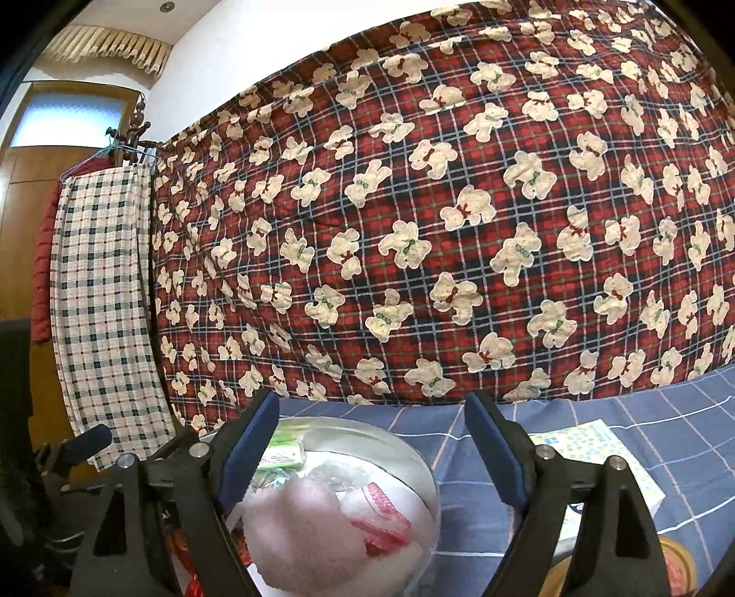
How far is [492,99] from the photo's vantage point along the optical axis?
31.5 centimetres

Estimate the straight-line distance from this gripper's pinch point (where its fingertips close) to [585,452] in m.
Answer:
0.191

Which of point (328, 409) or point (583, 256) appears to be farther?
point (328, 409)

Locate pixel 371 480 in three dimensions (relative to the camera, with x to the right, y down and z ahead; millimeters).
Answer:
(1, 170, 259)

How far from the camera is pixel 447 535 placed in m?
0.173

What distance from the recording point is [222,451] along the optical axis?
0.226 feet

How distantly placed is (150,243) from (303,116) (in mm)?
656

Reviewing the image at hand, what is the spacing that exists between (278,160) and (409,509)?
1.947 ft

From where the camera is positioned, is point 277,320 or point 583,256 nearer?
point 583,256

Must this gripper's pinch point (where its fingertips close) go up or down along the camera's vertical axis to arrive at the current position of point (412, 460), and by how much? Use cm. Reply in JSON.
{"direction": "down", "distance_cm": 8.0}

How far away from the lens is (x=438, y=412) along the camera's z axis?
1.332ft

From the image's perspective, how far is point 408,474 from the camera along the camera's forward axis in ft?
0.742

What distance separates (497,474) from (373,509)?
13.1cm

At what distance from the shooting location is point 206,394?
0.680m

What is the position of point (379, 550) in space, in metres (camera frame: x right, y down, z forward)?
(0.005, 0.145, 0.131)

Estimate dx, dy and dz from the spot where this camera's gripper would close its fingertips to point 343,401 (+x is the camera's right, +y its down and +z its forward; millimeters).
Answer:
(-53, 126, 396)

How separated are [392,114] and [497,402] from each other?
0.501 meters

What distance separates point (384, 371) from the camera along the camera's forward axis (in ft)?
1.479

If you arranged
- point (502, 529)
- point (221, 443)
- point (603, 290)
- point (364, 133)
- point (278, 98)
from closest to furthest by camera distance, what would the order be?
point (221, 443) < point (502, 529) < point (603, 290) < point (364, 133) < point (278, 98)

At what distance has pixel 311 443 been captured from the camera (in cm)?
30.2

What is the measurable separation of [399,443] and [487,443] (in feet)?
0.516

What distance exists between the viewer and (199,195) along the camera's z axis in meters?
0.571

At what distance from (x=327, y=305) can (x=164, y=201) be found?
71.8 cm

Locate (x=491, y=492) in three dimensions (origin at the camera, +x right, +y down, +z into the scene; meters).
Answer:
(0.115, 0.168, 0.214)

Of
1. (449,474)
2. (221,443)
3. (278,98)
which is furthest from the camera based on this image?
(278,98)

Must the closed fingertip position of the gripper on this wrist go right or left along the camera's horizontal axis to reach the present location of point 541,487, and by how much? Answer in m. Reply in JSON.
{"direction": "right", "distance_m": 0.043}

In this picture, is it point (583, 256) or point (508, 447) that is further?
point (583, 256)
